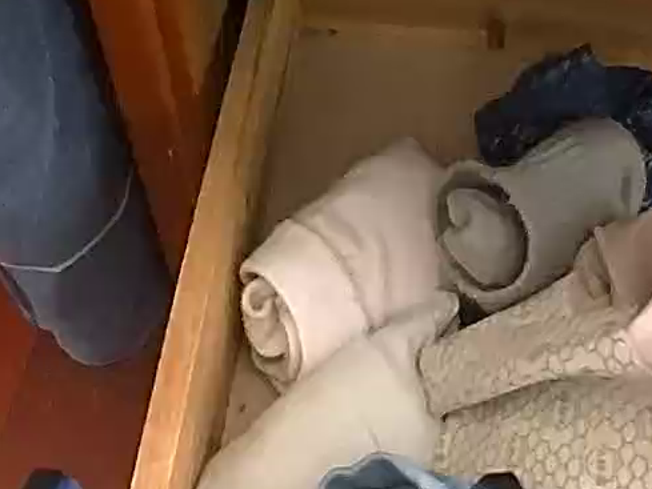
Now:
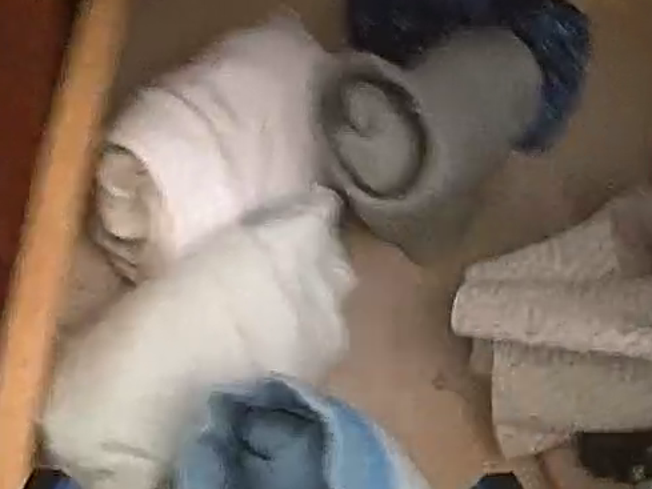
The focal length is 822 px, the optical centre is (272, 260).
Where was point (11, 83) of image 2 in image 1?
[182, 238]
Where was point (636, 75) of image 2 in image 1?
out of view
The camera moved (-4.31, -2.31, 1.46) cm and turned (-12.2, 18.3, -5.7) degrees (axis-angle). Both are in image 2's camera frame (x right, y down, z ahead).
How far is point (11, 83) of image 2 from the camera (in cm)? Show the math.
In image 1: (182, 238)
Lens distortion: too large to triangulate
Depth by eye ≈ 31.0 cm
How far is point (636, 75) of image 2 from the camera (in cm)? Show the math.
In image 1: out of view, so can't triangulate
Depth by eye ≈ 36.8 cm
